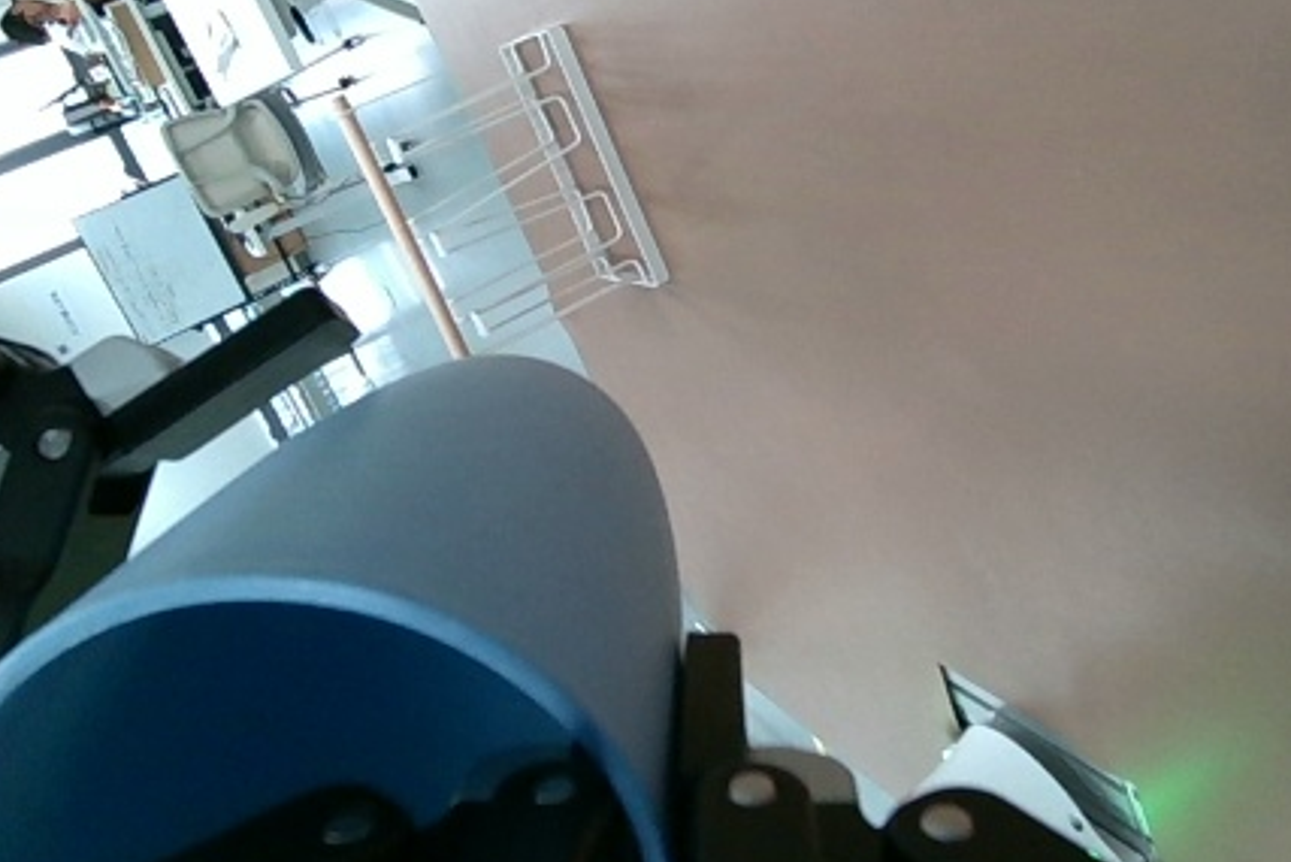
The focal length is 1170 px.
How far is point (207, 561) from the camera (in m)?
0.113
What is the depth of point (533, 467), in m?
0.152
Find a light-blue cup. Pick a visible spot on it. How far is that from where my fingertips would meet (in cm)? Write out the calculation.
Where the fingertips would meet: at (683, 703), depth ~ 16.4 cm
Light-blue cup: at (433, 591), depth ~ 11.5 cm
Ahead = object depth - fingertip depth = 11.5 - 16.4 = -4.9 cm
Right of the fingertips ~ -2.2 cm
Down from the fingertips ~ -2.9 cm
Distance = sqrt(ahead**2 + right**2 + down**2) = sqrt((-4.9)**2 + (-2.2)**2 + (-2.9)**2) = 6.1 cm
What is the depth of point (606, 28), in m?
0.863
